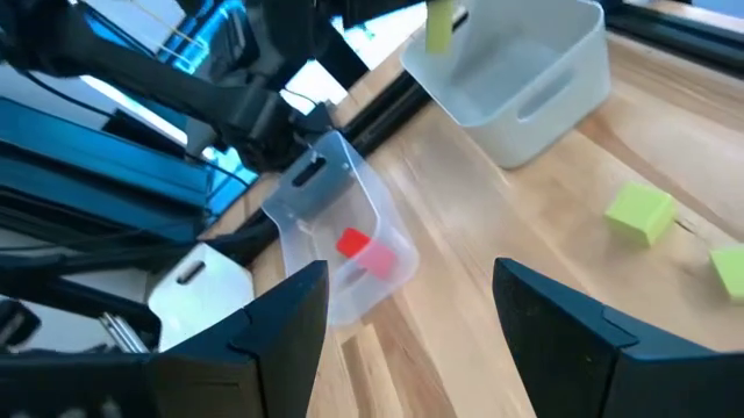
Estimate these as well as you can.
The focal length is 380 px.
The physical width of the yellow-green block @ column 642, row 213 comes out to 3.7 cm.
